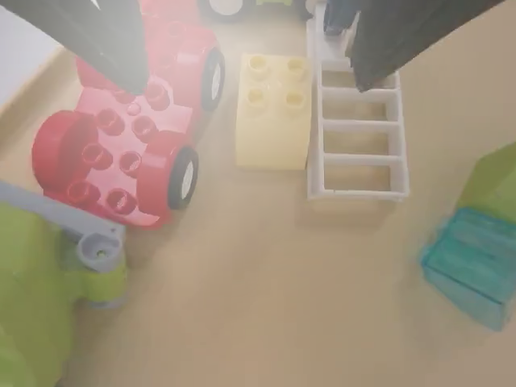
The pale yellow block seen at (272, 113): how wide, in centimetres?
Approximately 3.2 cm.
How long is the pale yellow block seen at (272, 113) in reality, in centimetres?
Roughly 5.1 cm.
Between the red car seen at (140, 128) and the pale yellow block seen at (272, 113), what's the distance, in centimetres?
Close to 5.7 cm.
